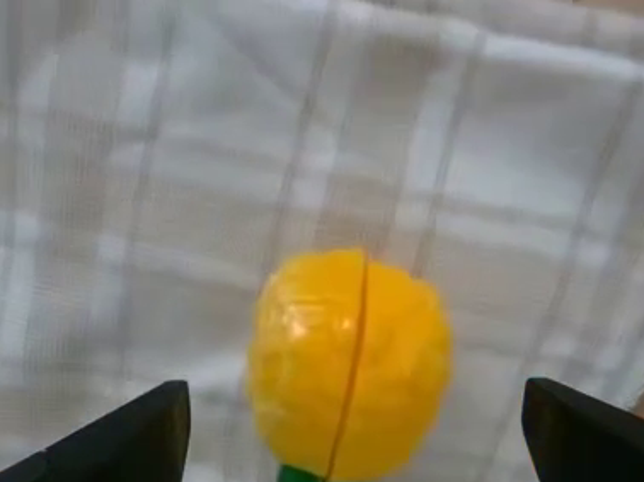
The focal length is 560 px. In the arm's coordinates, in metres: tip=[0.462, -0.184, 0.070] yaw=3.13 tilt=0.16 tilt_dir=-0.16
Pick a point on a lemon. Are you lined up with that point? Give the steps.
Lemon: at (351, 346)
Where the gripper would land: (365, 395)
Gap right in the image ≈ -0.003 m
Gap up in the image ≈ 0.010 m
Image right, in the arm's axes = (cos(yaw), sin(yaw)) = (cos(3.13), sin(3.13)) = (-1.000, 0.012)
Image up, in the arm's axes = (-sin(yaw), cos(yaw)) = (-0.012, -1.000)
Move = gap right · image right + gap up · image up = -0.003 · (-1.000, 0.012) + 0.010 · (-0.012, -1.000) = (0.003, -0.010) m
Target = tip + move = (0.462, -0.184) + (0.003, -0.010) = (0.465, -0.194) m
Distance to move = √(0.003² + (-0.010)²) = 0.010 m
Lined up (within 0.02 m)? 0.010 < 0.02, so yes
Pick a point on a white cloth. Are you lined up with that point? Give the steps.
White cloth: at (79, 159)
Where the gripper would land: (365, 395)
Gap right in the image ≈ -0.080 m
Gap up in the image ≈ 0.042 m
Image right, in the arm's axes = (cos(yaw), sin(yaw)) = (cos(3.13), sin(3.13)) = (-1.000, 0.012)
Image up, in the arm's axes = (-sin(yaw), cos(yaw)) = (-0.012, -1.000)
Move = gap right · image right + gap up · image up = -0.080 · (-1.000, 0.012) + 0.042 · (-0.012, -1.000) = (0.079, -0.043) m
Target = tip + move = (0.462, -0.184) + (0.079, -0.043) = (0.541, -0.227) m
Distance to move = √(0.079² + (-0.043)²) = 0.090 m
Lined up (within 0.02 m)? 0.090 ≥ 0.02, so no
